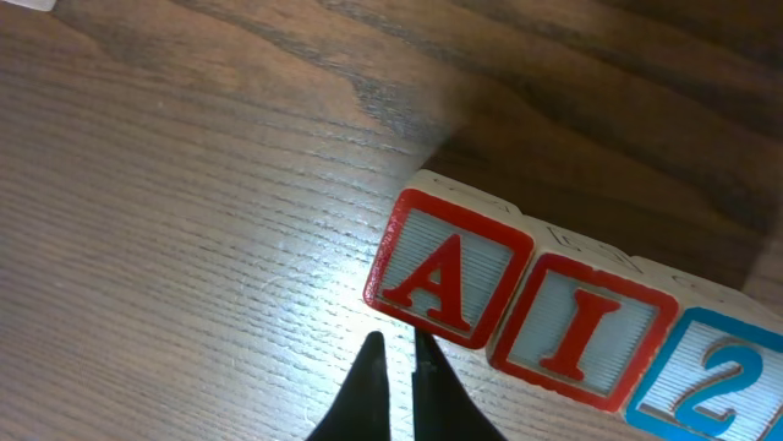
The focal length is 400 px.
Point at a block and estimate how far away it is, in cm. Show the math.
Position in the image: (455, 250)
Edges: (384, 231), (515, 287)
Span in pixels = sqrt((515 - 384)^2 + (287 - 231)^2) = 142 px
Physical span: about 2.9 cm
Distance = focal length * physical span / span in pixels = 400 * 2.9 / 142 = 8.2 cm
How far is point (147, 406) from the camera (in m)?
0.15
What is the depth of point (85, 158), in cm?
12.8
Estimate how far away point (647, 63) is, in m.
0.09
